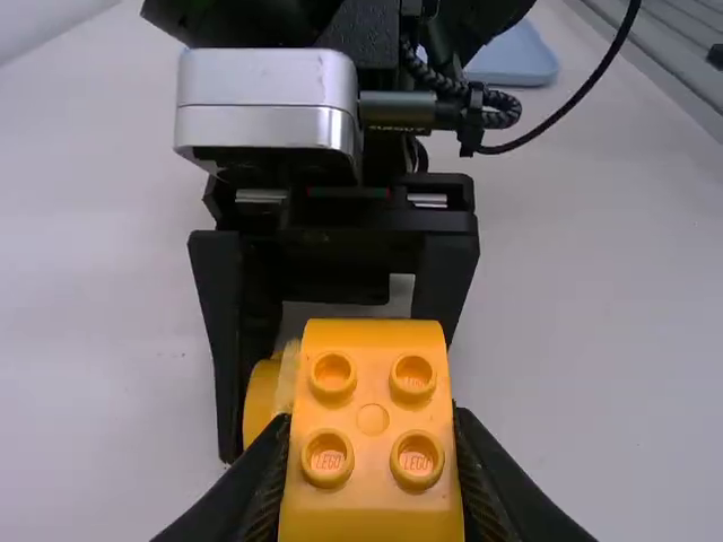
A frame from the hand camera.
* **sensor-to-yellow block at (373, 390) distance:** 87 mm
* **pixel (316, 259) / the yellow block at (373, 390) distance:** 99 mm
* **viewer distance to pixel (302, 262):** 185 mm
